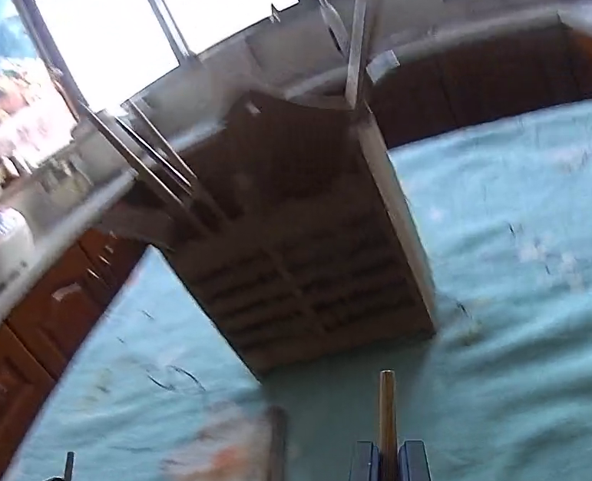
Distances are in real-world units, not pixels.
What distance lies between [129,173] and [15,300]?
729 mm

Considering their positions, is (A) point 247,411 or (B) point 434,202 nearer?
(A) point 247,411

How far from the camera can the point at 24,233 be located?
51.25 inches

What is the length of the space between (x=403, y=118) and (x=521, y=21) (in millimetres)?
431

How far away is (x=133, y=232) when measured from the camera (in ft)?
0.965

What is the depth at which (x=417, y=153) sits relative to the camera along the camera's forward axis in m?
0.577

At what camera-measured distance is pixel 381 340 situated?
309 millimetres

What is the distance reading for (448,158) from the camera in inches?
20.56

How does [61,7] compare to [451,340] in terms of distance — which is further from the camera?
[61,7]

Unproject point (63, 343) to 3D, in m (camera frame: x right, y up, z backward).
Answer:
(-0.660, -0.250, -1.189)

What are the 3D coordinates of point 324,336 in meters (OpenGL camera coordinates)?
(0.019, -0.063, -0.310)

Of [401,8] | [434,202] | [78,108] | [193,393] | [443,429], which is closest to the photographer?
[443,429]

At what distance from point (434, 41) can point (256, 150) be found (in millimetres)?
1047

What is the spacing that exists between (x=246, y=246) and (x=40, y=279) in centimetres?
114.0

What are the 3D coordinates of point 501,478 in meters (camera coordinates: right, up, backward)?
(0.093, -0.108, -0.183)

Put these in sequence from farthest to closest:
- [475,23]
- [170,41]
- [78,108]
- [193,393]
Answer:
[78,108], [170,41], [475,23], [193,393]

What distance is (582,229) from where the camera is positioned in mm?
307

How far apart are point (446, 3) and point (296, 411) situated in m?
1.519

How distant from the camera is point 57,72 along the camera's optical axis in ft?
7.295

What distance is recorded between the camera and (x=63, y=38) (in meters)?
2.180

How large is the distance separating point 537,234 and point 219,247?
232mm

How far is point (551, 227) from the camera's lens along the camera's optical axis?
32.7 cm

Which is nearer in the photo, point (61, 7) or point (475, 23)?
point (475, 23)
